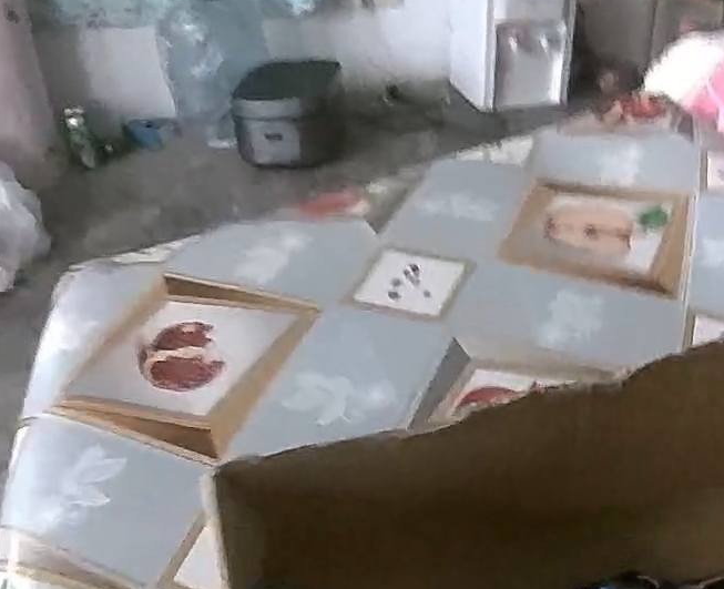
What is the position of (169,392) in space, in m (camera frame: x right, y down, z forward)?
(-0.111, 0.053, 0.379)

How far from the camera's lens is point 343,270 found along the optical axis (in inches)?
17.89

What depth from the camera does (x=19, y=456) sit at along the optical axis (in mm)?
365

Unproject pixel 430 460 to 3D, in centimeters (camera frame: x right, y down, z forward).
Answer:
(2.2, 5.3, 21.2)

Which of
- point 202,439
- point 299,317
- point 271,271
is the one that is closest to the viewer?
point 202,439

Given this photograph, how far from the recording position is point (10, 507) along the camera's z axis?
336 mm

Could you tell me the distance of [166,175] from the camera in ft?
5.344

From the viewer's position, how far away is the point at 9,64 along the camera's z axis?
4.794 feet

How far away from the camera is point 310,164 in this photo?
1.581 meters

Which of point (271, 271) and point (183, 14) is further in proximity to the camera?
point (183, 14)

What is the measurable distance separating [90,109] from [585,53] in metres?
1.431

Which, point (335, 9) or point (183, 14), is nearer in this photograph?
point (183, 14)

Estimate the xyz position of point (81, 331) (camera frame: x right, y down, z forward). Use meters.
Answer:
(-0.189, 0.018, 0.433)

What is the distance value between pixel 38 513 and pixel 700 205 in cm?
49.5

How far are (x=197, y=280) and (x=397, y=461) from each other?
28.7 cm

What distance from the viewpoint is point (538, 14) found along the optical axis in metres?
1.638

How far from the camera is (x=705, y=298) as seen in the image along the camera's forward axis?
406 millimetres

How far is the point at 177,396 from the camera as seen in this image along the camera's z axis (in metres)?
0.375

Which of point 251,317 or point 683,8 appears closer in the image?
point 251,317

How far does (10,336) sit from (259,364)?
3.344 ft

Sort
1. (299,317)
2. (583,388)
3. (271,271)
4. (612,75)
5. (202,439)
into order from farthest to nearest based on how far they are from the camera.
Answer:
(612,75) > (271,271) > (299,317) > (202,439) > (583,388)

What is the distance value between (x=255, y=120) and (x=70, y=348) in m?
1.165

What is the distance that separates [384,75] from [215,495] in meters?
1.876
